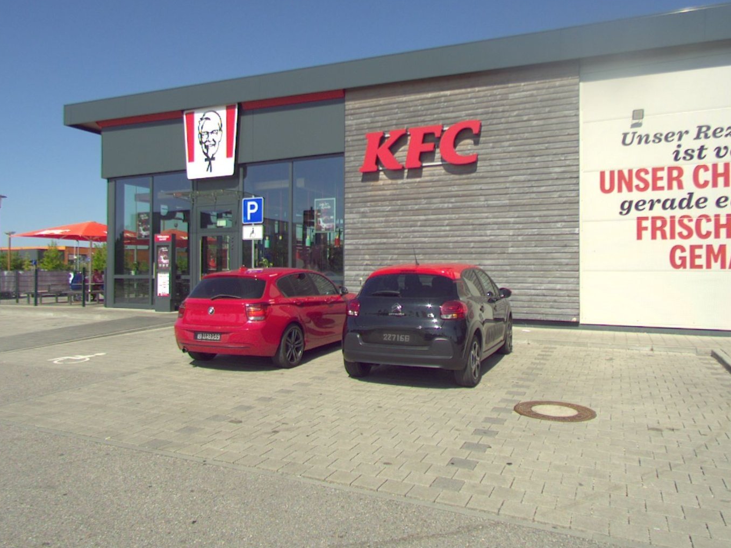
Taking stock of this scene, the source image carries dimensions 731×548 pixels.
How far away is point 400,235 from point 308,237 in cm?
385

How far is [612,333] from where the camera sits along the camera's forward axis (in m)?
10.6

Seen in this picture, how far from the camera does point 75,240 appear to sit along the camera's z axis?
22.4 m

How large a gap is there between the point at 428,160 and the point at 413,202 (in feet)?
3.24

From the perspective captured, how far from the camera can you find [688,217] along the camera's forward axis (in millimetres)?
10355

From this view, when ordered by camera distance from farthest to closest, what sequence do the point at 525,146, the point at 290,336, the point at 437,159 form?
the point at 437,159, the point at 525,146, the point at 290,336

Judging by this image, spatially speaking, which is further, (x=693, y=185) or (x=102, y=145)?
(x=102, y=145)

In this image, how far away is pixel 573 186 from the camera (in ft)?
36.5

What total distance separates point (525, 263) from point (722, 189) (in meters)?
3.76

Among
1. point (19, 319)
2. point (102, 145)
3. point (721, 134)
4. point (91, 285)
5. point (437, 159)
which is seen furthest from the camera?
point (91, 285)

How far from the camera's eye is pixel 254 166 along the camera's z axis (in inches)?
574

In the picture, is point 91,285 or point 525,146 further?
point 91,285

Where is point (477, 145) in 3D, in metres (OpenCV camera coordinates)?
(2.48, -2.79, 11.92)

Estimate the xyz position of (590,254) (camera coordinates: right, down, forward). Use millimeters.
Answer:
(4593, -393, 11071)

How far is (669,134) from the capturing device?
411 inches

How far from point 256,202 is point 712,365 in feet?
31.6

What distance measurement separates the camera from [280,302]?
24.7 ft

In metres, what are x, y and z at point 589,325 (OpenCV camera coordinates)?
(4.57, 1.01, 11.07)

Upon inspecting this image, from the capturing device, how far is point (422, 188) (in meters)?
12.5

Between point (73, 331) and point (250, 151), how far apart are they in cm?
621

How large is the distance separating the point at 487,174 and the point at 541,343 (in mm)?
3923

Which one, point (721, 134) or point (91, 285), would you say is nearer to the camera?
point (721, 134)

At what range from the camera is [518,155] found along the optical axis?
1154 cm
